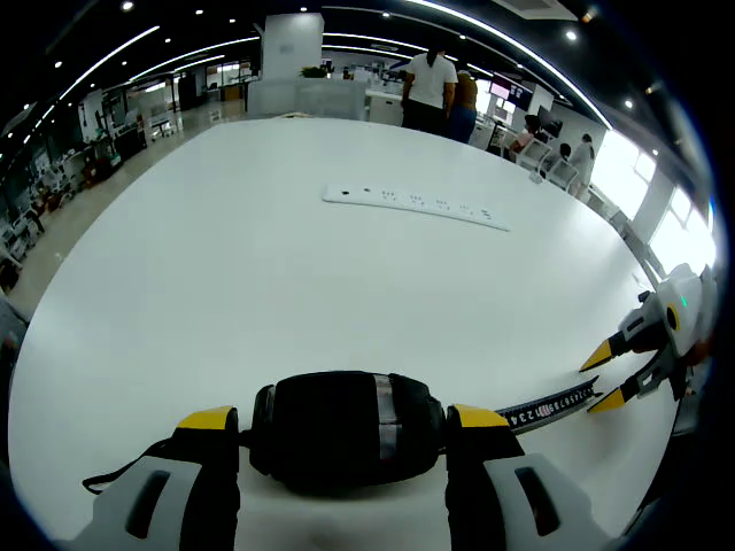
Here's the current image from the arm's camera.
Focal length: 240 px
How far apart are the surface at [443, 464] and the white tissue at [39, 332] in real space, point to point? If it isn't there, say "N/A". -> N/A
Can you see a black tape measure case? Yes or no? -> Yes.
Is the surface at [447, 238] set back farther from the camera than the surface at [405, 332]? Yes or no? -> Yes.
